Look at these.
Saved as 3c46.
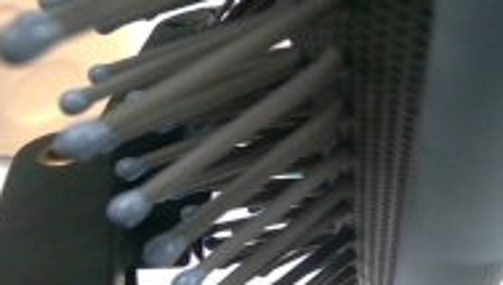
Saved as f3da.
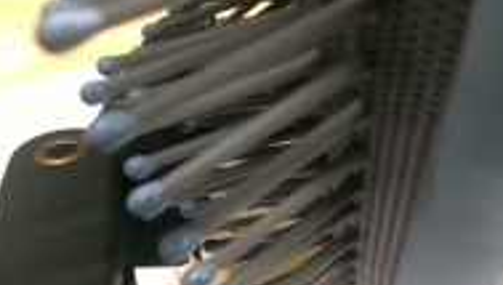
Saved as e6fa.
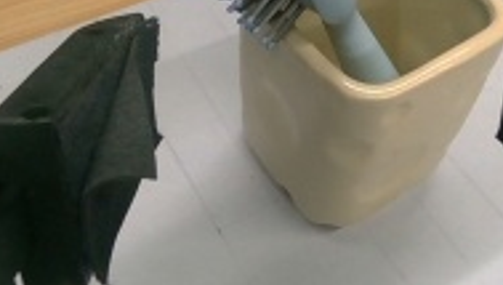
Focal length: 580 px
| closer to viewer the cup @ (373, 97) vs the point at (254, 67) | cup @ (373, 97) |
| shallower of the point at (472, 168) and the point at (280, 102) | point at (280, 102) |
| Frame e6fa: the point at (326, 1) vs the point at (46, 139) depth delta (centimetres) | 8.6 |
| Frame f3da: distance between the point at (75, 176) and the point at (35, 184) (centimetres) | 0.5 |
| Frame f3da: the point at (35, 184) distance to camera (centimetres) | 7.6 |
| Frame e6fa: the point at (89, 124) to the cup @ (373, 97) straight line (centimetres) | 11.3 |
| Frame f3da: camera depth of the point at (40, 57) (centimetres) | 31.8 |
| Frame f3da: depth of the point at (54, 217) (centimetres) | 7.1 |
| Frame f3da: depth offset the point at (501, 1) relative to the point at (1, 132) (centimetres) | -23.2 |
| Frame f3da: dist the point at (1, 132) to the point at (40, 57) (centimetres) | 5.9 |
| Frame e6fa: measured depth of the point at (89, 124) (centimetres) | 8.6 |
